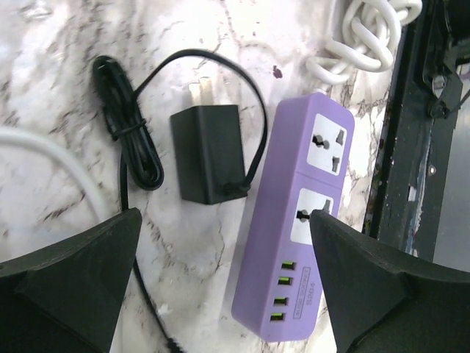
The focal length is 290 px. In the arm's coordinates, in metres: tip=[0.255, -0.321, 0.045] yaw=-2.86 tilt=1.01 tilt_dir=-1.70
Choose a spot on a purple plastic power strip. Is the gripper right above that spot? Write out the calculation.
Purple plastic power strip: at (275, 243)
Going straight down, the gripper lands at: (199, 211)
Offset right in the picture ≈ 0.038 m
Offset up in the picture ≈ -0.019 m
Picture right, in the arm's axes = (cos(yaw), sin(yaw)) = (cos(-2.86), sin(-2.86)) = (-0.961, -0.278)
Picture up, in the arm's axes = (-sin(yaw), cos(yaw)) = (0.278, -0.961)
Move = offset right · picture right + offset up · picture up = 0.038 · (-0.961, -0.278) + (-0.019) · (0.278, -0.961) = (-0.042, 0.008) m
New position = tip + move = (0.255, -0.321) + (-0.042, 0.008) = (0.213, -0.313) m
Length of the move = √((-0.042)² + 0.008²) = 0.043 m
Lined up (within 0.02 m)? 0.043 ≥ 0.02, so no
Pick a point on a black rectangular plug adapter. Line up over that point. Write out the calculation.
Black rectangular plug adapter: at (207, 154)
Going straight down, the gripper lands at: (199, 211)
Offset right in the picture ≈ -0.012 m (as if seen from straight overhead; perspective puts the point's pixel right of the landing spot)
Offset up in the picture ≈ 0.031 m
Picture right, in the arm's axes = (cos(yaw), sin(yaw)) = (cos(-2.86), sin(-2.86)) = (-0.961, -0.278)
Picture up, in the arm's axes = (-sin(yaw), cos(yaw)) = (0.278, -0.961)
Move = offset right · picture right + offset up · picture up = -0.012 · (-0.961, -0.278) + 0.031 · (0.278, -0.961) = (0.020, -0.026) m
New position = tip + move = (0.255, -0.321) + (0.020, -0.026) = (0.275, -0.347) m
Length of the move = √(0.020² + (-0.026)²) = 0.033 m
Already lined up (within 0.02 m)? 0.033 ≥ 0.02, so no
